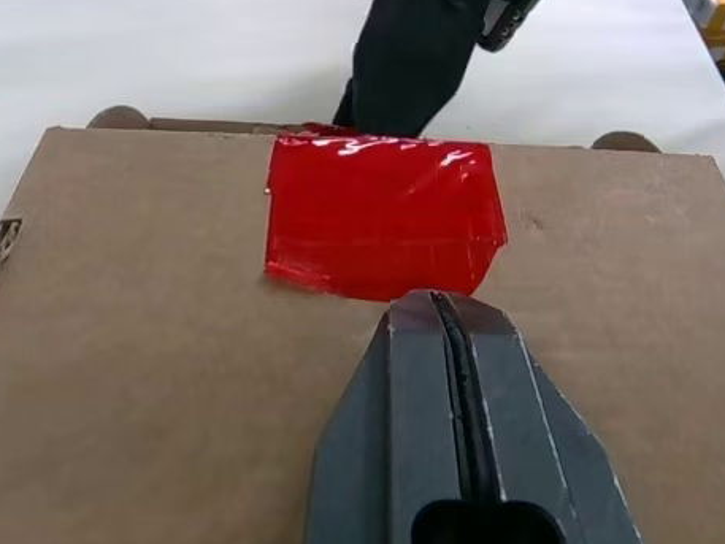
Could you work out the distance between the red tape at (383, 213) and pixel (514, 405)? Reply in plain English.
Around 0.061 m, point to point.
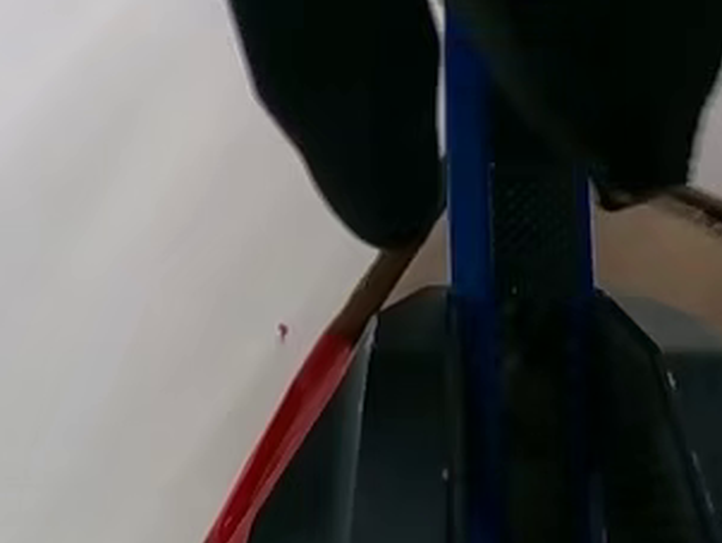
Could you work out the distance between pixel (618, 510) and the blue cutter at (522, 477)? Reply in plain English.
Around 0.010 m, point to point.
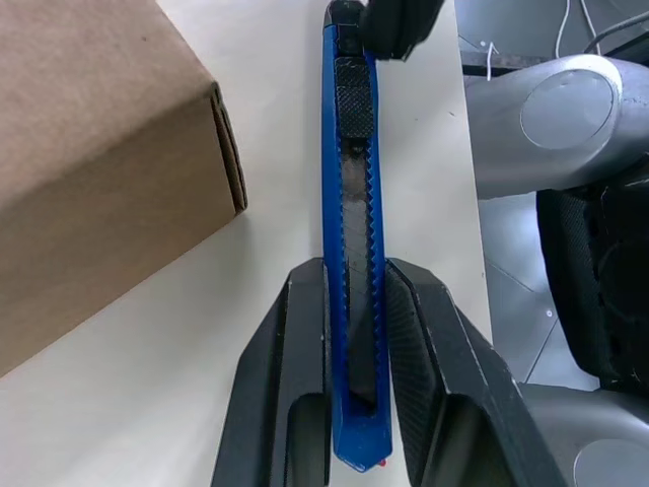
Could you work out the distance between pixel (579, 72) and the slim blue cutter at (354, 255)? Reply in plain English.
Around 0.237 m, point to point.
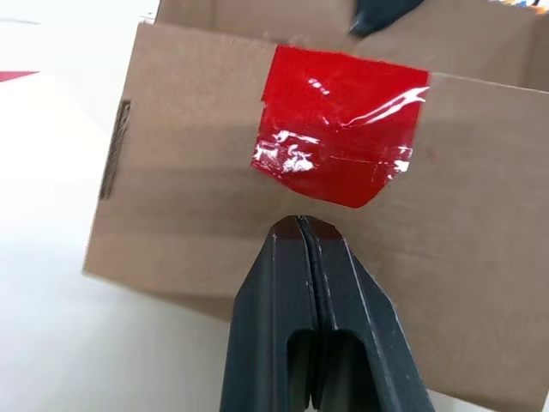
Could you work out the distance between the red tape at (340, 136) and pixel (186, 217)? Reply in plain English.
Around 0.051 m, point to point.
